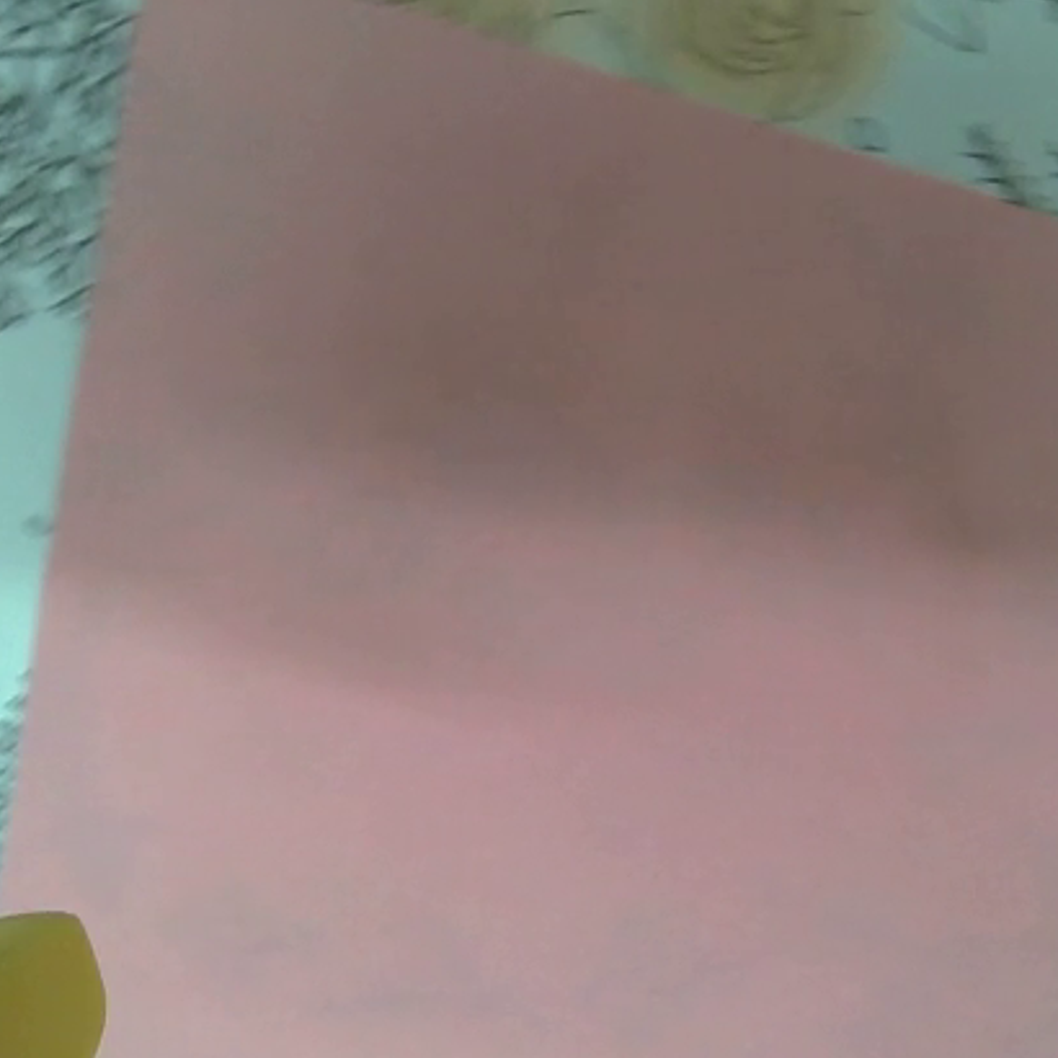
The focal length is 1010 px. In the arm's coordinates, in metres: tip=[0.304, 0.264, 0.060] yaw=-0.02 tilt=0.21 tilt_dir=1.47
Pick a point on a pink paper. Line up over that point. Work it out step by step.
Pink paper: pixel (669, 566)
Going straight down, the gripper lands at: (584, 743)
Gap right in the picture ≈ 0.011 m
Gap up in the picture ≈ 0.025 m
Picture right, in the arm's axes = (cos(yaw), sin(yaw)) = (cos(-0.02), sin(-0.02)) = (1.000, -0.020)
Picture up, in the arm's axes = (-sin(yaw), cos(yaw)) = (0.020, 1.000)
Move = gap right × picture right + gap up × picture up = 0.011 × (1.000, -0.020) + 0.025 × (0.020, 1.000) = (0.011, 0.025) m
New position = tip + move = (0.304, 0.264) + (0.011, 0.025) = (0.315, 0.289) m
Distance to move = √(0.011² + 0.025²) = 0.027 m
Lined up to begin with (within 0.02 m)? 0.027 ≥ 0.02, so no
